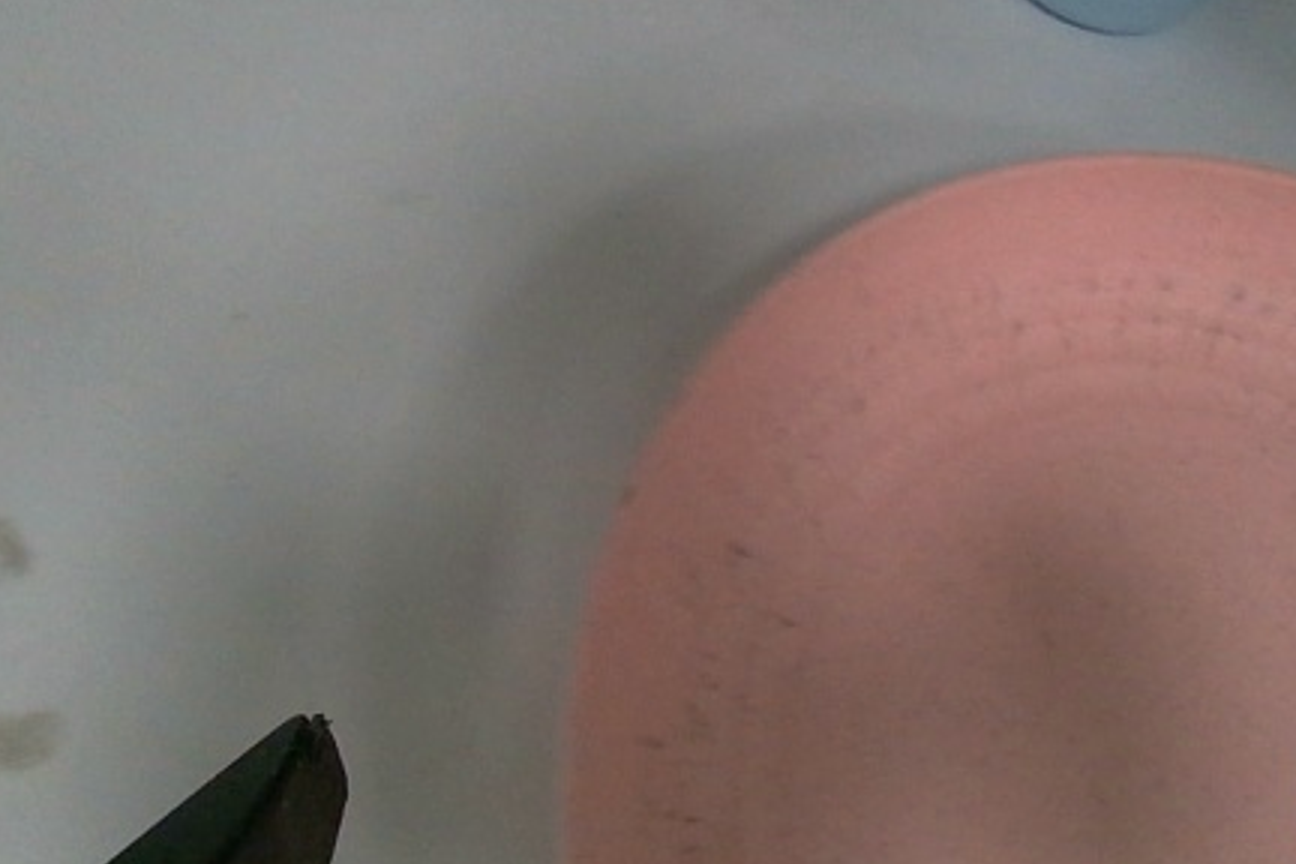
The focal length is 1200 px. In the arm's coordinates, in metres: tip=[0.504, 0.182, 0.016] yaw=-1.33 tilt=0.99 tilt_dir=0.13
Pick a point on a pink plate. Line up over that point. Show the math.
Pink plate: at (1111, 475)
Going straight down, the gripper lands at: (658, 859)
Gap right in the image ≈ 0.082 m
Gap up in the image ≈ 0.071 m
Image right, in the arm's axes = (cos(yaw), sin(yaw)) = (cos(-1.33), sin(-1.33)) = (0.238, -0.971)
Image up, in the arm's axes = (-sin(yaw), cos(yaw)) = (0.971, 0.238)
Move = gap right · image right + gap up · image up = 0.082 · (0.238, -0.971) + 0.071 · (0.971, 0.238) = (0.088, -0.063) m
New position = tip + move = (0.504, 0.182) + (0.088, -0.063) = (0.592, 0.119) m
Length of the move = √(0.088² + (-0.063)²) = 0.108 m
Lined up before moving (within 0.02 m)? 0.108 ≥ 0.02, so no
